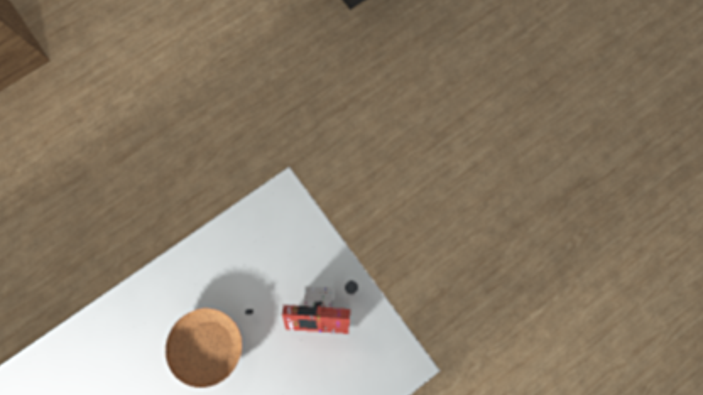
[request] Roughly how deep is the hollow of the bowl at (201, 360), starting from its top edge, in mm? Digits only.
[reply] 35
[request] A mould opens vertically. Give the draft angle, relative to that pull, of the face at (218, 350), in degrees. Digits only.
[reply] 90
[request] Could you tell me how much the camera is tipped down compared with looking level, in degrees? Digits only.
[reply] 76
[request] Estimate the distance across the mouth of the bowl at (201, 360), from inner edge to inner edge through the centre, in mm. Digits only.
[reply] 168
